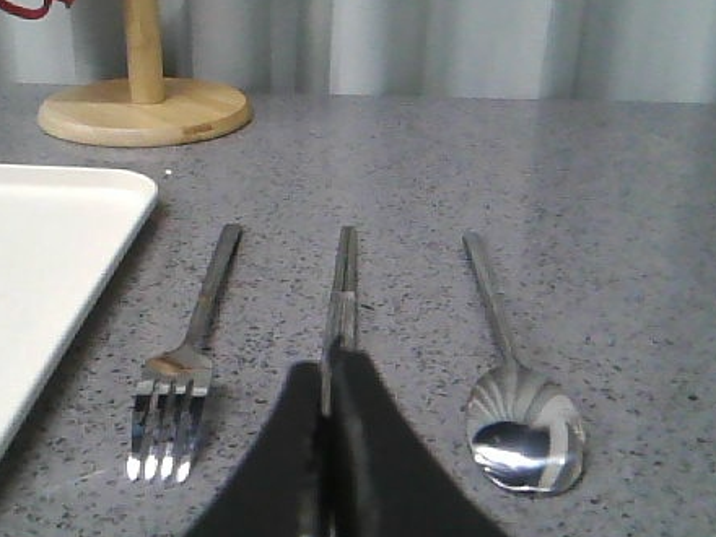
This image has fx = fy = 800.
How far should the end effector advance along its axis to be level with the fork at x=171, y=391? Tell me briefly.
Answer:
12.4 cm.
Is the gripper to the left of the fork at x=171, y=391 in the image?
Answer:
nope
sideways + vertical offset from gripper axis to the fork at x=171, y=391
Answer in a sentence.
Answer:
It's 5.1 cm left and 8.0 cm down.
